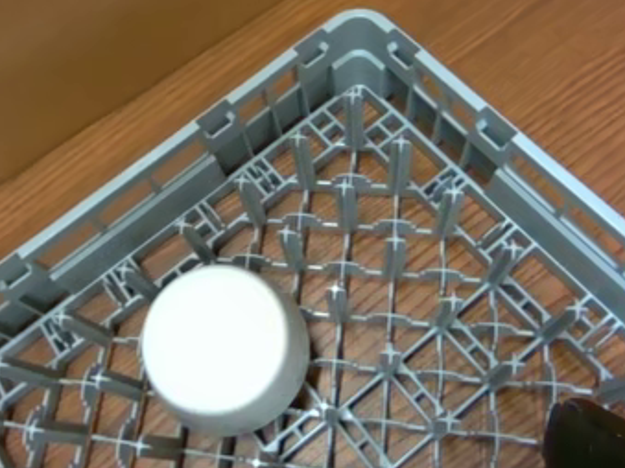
How far away from the viewer does the spot at pixel (x=224, y=321) sit?
A. 26 cm B. 57 cm C. 39 cm D. 18 cm
C. 39 cm
How far away from the viewer does the spot at pixel (x=277, y=93) sit?
A. 27 cm B. 47 cm C. 9 cm D. 16 cm
B. 47 cm
How far away from the viewer does the spot at pixel (x=332, y=229) sit?
A. 34 cm B. 23 cm C. 50 cm D. 73 cm
C. 50 cm
How far away from the viewer does the spot at pixel (x=194, y=373) sit?
A. 90 cm B. 38 cm C. 140 cm D. 58 cm
B. 38 cm
How far away from the viewer does the spot at pixel (x=308, y=363) sit?
A. 42 cm B. 86 cm C. 175 cm
A. 42 cm
How far away from the viewer does the spot at pixel (x=458, y=308) sit?
A. 27 cm B. 71 cm C. 17 cm D. 44 cm
D. 44 cm
